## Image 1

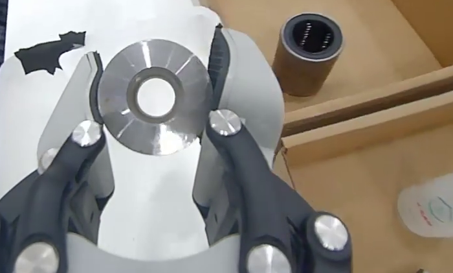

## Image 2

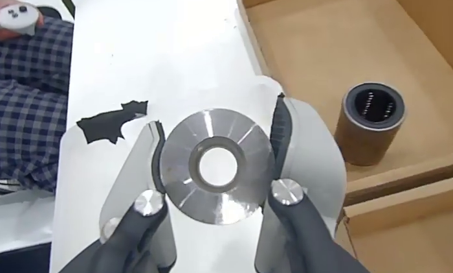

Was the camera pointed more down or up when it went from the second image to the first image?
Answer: down
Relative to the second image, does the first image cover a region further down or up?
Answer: down
